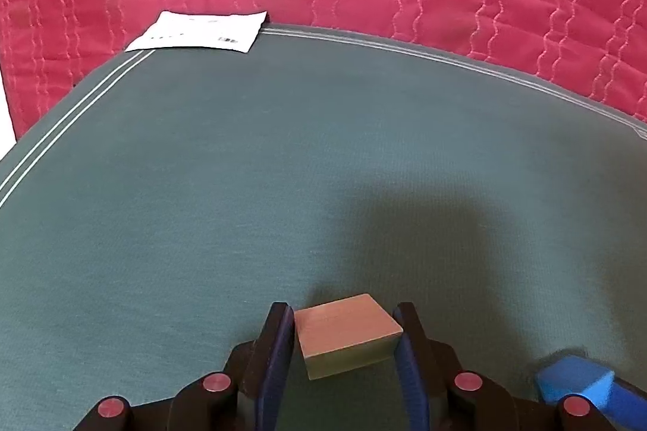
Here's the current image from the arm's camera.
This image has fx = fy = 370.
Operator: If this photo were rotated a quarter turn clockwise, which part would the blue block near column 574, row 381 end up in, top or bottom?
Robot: Bottom.
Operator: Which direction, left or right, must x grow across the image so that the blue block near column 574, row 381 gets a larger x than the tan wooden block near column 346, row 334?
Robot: Right.
